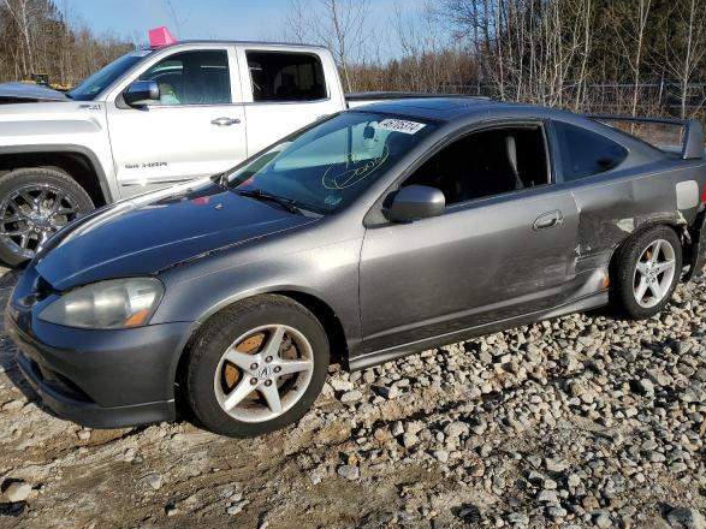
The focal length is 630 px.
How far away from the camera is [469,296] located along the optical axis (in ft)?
11.1

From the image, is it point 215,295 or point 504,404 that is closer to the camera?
point 215,295

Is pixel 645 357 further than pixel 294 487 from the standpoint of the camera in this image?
Yes

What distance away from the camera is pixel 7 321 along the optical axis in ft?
10.0

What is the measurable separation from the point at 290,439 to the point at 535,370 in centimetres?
156

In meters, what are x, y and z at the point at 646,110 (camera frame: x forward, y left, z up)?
(13.05, -6.10, 3.21)

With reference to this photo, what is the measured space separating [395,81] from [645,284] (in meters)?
11.6

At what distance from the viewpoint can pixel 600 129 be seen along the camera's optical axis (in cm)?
404

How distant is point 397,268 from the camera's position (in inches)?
123

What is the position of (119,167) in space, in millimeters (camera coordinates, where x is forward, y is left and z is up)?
(5340, 1958, 813)

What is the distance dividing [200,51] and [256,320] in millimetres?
3796

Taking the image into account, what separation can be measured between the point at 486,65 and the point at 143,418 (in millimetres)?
11902

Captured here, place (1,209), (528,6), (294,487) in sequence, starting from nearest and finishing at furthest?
1. (294,487)
2. (1,209)
3. (528,6)

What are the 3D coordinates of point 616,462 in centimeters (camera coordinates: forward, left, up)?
(279, -117, -88)

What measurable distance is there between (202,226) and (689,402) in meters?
2.70

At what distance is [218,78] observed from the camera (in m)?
5.85

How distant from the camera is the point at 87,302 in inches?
106

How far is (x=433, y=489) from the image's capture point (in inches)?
102

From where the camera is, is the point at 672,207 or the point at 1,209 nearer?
the point at 672,207

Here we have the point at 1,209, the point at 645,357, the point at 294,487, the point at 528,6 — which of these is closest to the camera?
the point at 294,487

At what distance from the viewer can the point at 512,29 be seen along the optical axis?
11.9m

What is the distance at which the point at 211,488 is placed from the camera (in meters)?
2.61

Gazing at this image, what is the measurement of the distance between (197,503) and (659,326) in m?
3.26
